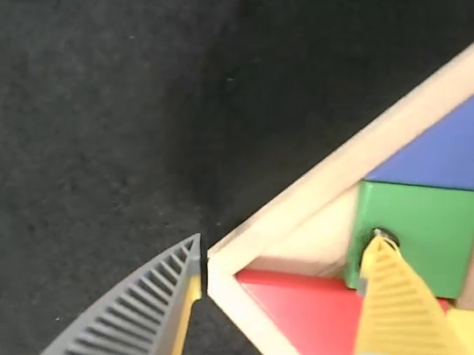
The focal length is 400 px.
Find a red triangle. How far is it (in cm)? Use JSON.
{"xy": [301, 301], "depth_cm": 12.6}
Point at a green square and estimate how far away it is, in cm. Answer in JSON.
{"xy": [420, 221], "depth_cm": 11.7}
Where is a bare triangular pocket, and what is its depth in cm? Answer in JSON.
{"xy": [319, 239], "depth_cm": 12.5}
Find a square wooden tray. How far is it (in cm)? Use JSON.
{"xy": [349, 151], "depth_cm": 11.3}
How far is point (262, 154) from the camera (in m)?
0.120
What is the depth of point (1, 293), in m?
0.141
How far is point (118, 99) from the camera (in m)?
0.119
